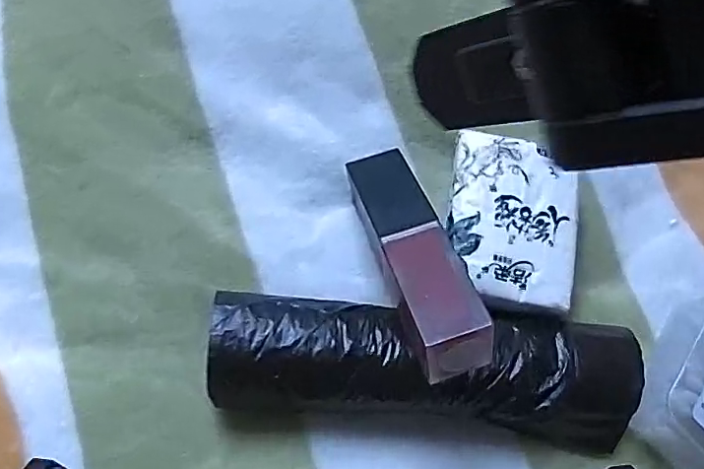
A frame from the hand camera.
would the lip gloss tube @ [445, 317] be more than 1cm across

yes

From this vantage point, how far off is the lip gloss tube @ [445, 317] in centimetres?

16.4

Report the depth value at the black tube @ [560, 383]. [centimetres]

18.5

